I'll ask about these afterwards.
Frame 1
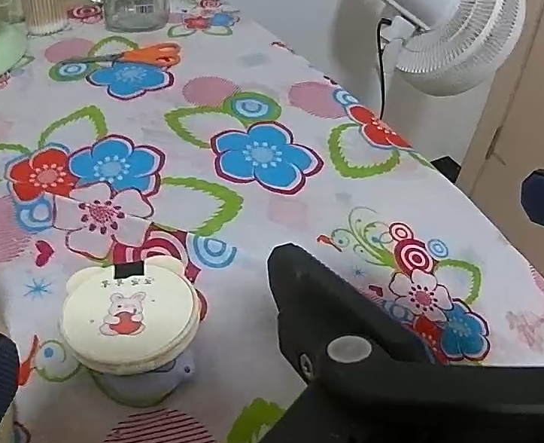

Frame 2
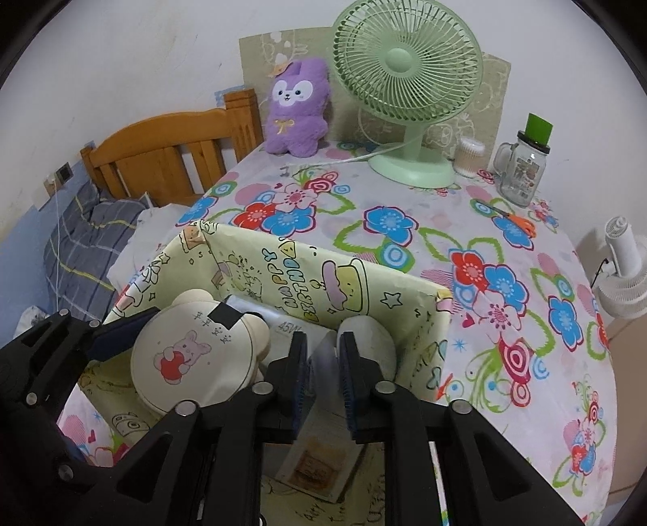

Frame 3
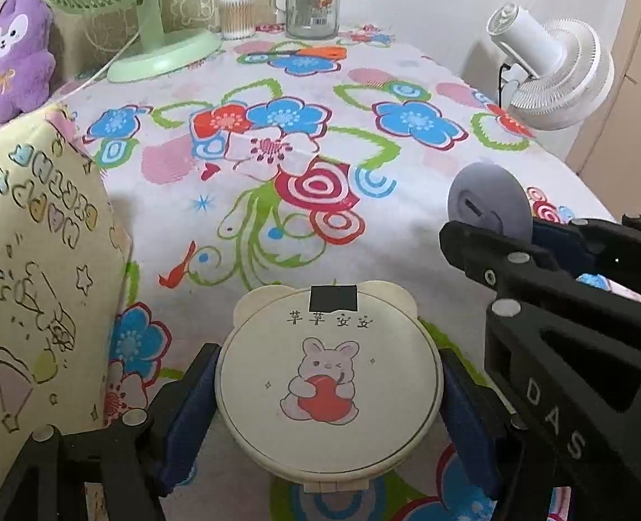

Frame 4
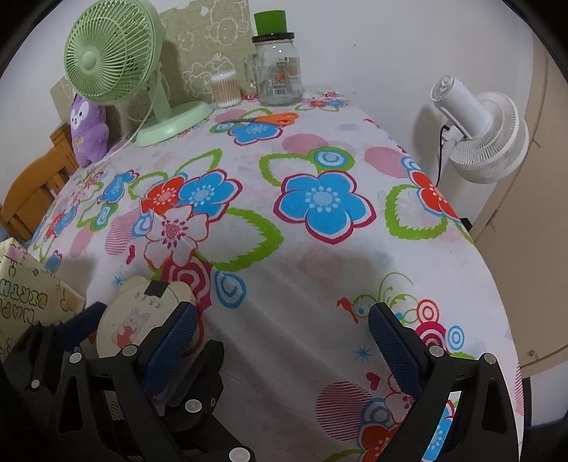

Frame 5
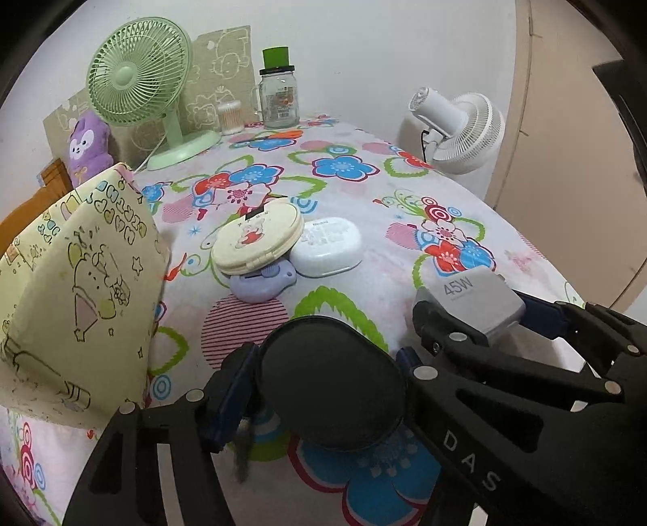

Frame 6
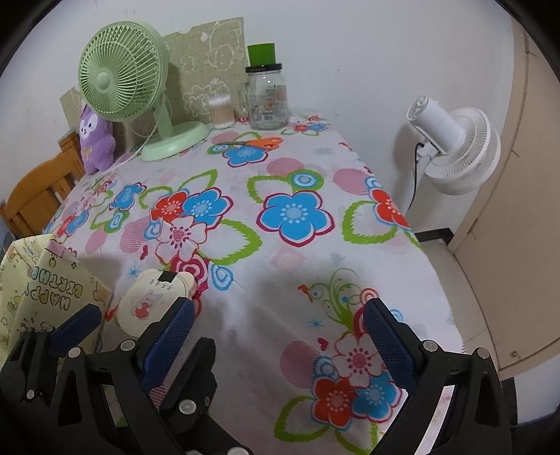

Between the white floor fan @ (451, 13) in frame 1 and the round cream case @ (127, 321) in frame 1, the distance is 681 mm.
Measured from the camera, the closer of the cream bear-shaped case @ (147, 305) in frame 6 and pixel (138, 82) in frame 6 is the cream bear-shaped case @ (147, 305) in frame 6.
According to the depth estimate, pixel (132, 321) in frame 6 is 138 mm from the camera.
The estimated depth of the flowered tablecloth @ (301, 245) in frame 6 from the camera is 201 mm.
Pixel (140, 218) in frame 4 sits 190 mm from the camera.
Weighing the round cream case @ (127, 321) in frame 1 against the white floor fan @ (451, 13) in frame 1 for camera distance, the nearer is the round cream case.
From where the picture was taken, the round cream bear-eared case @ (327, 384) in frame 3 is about 100 mm away.
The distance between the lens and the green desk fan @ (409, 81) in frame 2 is 229 mm.
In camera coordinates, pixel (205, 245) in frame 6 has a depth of 210 mm.
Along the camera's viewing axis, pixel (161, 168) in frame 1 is 326 mm out.
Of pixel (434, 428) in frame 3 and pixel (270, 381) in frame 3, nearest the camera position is pixel (270, 381) in frame 3.
